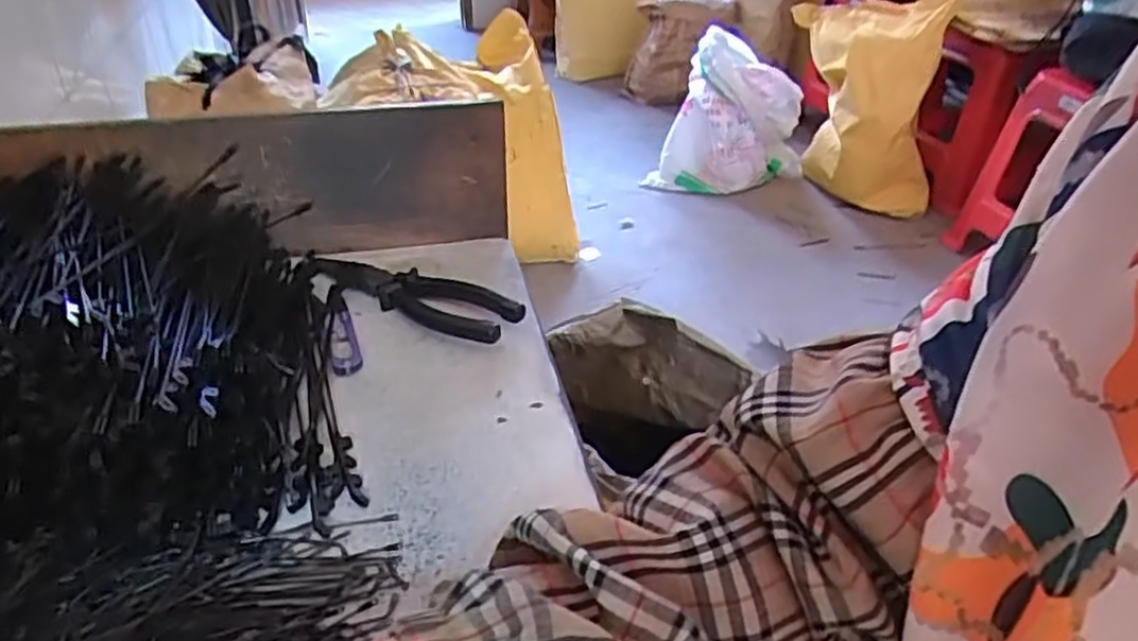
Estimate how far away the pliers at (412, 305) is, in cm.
54.4
